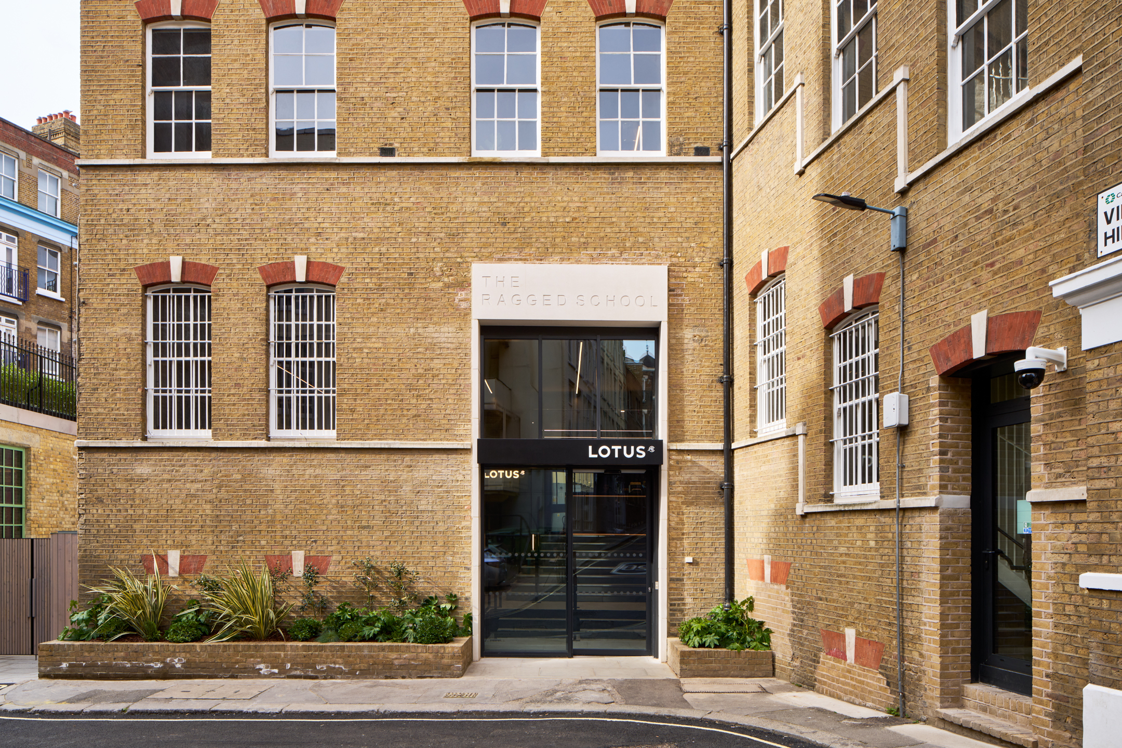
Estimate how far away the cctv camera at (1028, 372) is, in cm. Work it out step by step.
Opposite edges: (1014, 372), (1045, 372)
True span: about 24.4 cm
Apparent span = 1045 - 1014 = 31 px
Focal length: about 890 px
Distance = focal length * true span / apparent span = 890 * 24.4 / 31 = 700.5 cm
